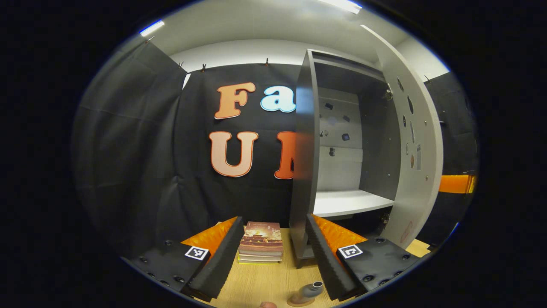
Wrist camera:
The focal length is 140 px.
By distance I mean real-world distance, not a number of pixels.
pixel <267, 155> → pixel <235, 60> length	37.2 in.
pixel <192, 98> → pixel <263, 220> length	42.9 in.
pixel <330, 64> → pixel <197, 192> length	42.1 in.
more distant: pixel <330, 64> or pixel <192, 98>	Pixel <192, 98>.
sensor-to-pixel <267, 155> distance	31.4 in.
